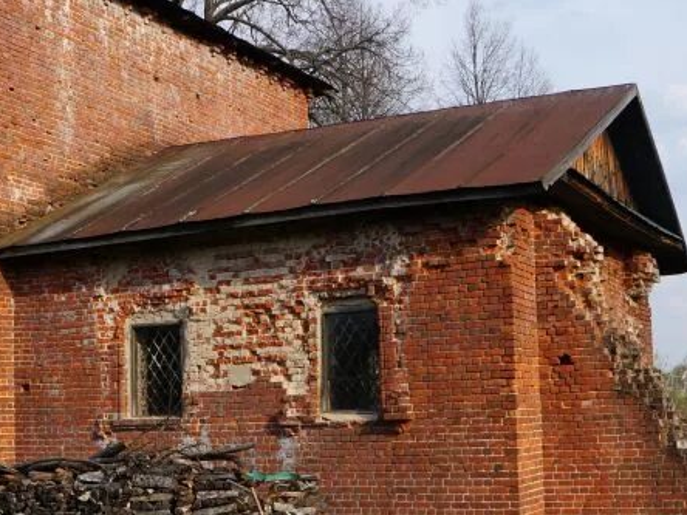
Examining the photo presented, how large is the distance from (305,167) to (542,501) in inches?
168

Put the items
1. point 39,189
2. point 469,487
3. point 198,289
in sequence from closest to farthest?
point 469,487
point 198,289
point 39,189

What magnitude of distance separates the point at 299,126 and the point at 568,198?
834 centimetres

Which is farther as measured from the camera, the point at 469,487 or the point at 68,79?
the point at 68,79

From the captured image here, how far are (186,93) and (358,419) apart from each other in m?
7.15

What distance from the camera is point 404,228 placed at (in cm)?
928

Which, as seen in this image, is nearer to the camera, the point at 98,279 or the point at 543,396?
the point at 543,396

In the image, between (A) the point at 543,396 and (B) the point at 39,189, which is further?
(B) the point at 39,189

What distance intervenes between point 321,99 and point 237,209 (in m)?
13.8

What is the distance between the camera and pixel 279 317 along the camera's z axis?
982 centimetres

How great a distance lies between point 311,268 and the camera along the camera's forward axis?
9724 mm

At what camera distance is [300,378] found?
9651mm

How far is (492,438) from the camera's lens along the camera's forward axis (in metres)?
8.64

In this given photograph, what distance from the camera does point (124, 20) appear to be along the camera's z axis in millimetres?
13778

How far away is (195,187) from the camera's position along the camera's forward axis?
1150 cm

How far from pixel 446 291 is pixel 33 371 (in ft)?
16.4

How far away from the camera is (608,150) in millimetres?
11593

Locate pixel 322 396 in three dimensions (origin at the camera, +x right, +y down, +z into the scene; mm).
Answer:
(-194, 1307, 9596)

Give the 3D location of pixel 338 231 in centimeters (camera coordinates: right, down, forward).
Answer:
(-5, -24, 961)

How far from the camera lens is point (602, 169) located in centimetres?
1126

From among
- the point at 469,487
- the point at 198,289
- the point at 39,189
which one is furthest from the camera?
the point at 39,189

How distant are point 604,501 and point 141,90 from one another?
8.37m

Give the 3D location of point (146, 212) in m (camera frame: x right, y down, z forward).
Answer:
(-2.07, -0.47, 10.94)
